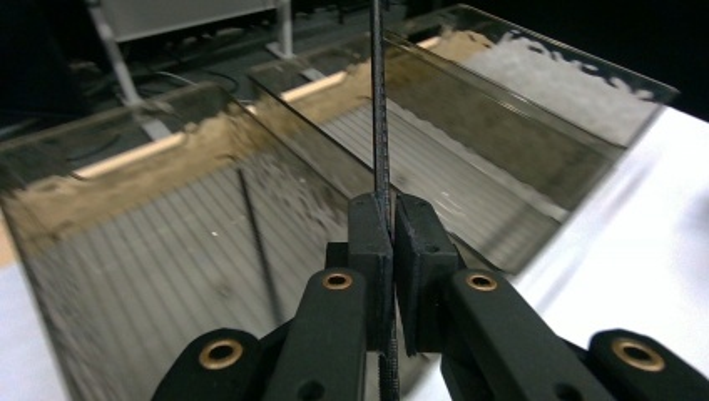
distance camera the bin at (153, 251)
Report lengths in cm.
27 centimeters from the camera.
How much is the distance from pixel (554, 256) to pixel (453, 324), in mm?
My estimate is 275 millimeters.
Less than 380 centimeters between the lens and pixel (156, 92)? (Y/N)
Y
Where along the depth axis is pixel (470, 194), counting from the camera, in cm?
It's roughly 33 centimeters from the lens.
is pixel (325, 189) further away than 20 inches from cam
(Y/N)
N
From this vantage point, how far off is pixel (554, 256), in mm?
Its depth is about 303 millimeters.
